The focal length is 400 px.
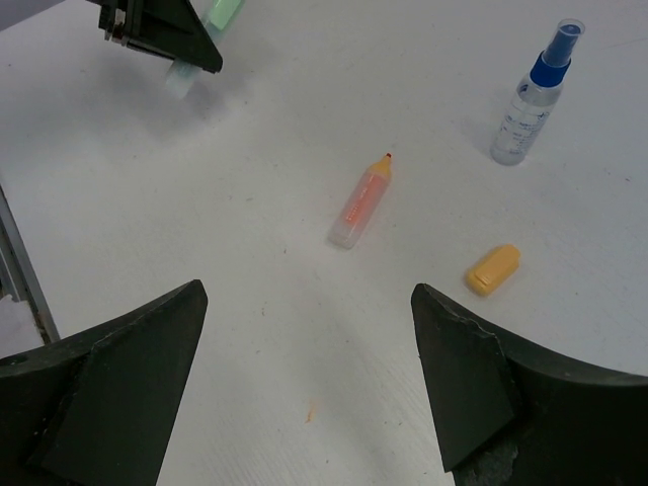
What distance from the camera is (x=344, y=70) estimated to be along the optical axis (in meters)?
0.440

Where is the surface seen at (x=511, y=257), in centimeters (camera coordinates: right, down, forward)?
(14.8, 0.7, 31.2)

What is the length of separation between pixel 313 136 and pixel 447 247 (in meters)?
0.175

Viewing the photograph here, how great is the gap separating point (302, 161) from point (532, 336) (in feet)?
0.835

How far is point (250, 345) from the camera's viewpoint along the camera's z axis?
32.1cm

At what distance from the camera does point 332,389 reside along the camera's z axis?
300mm

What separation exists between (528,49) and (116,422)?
19.82 inches

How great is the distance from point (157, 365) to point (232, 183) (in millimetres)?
302

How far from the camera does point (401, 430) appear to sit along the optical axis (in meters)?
0.284

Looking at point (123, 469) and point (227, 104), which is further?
point (227, 104)

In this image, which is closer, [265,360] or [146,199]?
[265,360]

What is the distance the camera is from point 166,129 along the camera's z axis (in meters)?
0.429

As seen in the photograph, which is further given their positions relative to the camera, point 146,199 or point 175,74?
point 146,199

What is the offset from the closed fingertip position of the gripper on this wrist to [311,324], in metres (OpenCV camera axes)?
(-0.004, 0.045, 0.174)

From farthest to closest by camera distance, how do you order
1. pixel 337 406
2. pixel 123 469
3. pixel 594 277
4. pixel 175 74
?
pixel 175 74
pixel 594 277
pixel 337 406
pixel 123 469

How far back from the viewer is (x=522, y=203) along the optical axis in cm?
35.0

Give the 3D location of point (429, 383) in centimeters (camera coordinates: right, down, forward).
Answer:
(3.4, 4.3, 12.8)

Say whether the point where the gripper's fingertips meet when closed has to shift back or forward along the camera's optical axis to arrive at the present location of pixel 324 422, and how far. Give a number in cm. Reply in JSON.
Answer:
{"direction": "forward", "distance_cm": 14.2}

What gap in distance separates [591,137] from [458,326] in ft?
1.216

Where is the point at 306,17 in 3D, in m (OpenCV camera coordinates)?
(-0.022, -0.285, 0.484)

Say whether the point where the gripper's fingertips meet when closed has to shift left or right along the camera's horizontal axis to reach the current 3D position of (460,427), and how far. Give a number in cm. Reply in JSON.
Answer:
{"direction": "right", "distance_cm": 4.1}

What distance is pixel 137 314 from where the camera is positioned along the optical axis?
0.107 m

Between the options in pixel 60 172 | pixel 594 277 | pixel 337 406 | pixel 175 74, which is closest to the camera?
pixel 337 406

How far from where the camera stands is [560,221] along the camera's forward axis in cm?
34.0

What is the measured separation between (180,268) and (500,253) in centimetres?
27.3

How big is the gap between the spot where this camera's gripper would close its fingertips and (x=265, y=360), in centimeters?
18.4

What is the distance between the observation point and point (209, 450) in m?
0.290
